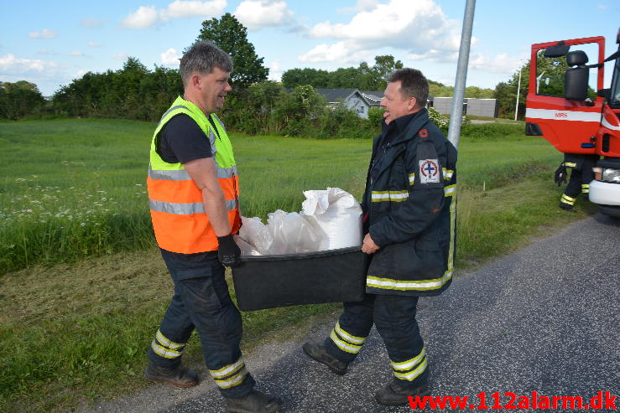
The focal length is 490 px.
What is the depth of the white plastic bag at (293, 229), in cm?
273.4
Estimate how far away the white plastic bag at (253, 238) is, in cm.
270.5
